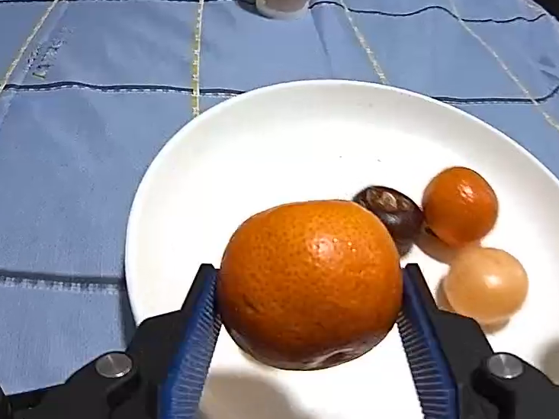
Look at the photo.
Q: For a 0.08 metres opening, is the large orange at x=312, y=279 narrow enough?
A: yes
Q: What's the distance from my viewpoint to the large orange at x=312, y=279? Reply in plain English.
A: Maybe 0.098 metres.
